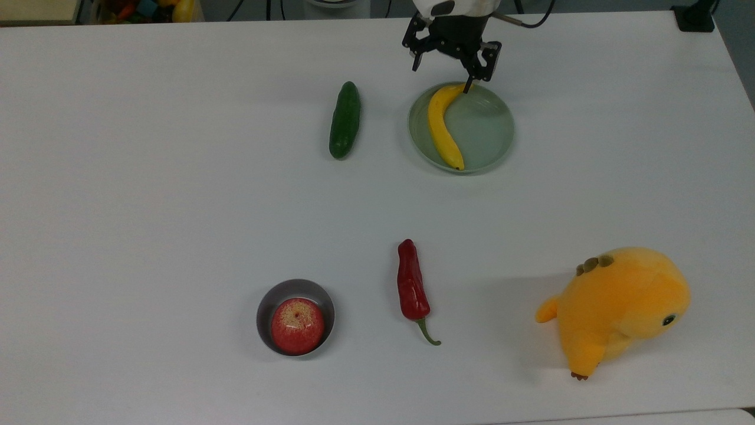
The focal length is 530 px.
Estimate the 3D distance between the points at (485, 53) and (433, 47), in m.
0.080
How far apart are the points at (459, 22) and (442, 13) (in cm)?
4.3
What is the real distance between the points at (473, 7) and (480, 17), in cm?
3.5
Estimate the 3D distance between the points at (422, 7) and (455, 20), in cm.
6.9
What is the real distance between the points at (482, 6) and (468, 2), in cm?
2.4
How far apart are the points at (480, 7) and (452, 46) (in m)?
0.108
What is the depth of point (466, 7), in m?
0.701
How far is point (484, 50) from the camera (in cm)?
79.8
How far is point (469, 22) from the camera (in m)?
0.734
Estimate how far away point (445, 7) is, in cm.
69.7
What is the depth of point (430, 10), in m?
0.692
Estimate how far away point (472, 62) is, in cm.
82.5
